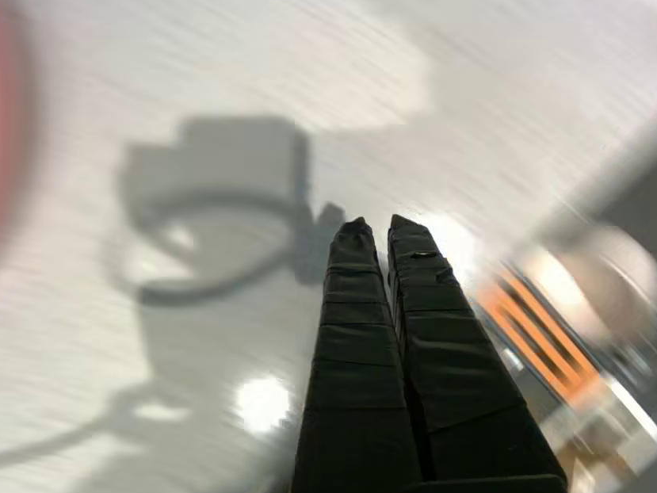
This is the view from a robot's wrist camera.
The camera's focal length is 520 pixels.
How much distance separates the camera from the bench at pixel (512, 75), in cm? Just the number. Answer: 22.8
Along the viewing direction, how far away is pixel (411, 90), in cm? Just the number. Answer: 23.1
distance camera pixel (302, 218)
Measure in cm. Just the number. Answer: 23.3
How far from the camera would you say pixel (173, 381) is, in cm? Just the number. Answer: 23.9
